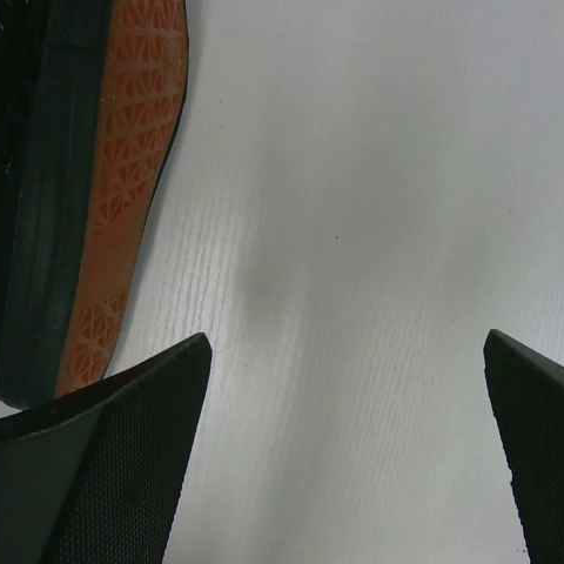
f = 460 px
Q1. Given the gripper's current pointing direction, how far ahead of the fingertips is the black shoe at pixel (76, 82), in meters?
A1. 0.087 m

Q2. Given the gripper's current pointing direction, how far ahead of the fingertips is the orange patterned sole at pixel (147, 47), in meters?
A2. 0.124 m

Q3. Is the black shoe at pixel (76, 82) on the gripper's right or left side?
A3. Left

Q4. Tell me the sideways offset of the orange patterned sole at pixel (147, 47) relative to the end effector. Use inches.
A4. Left 3.4 in

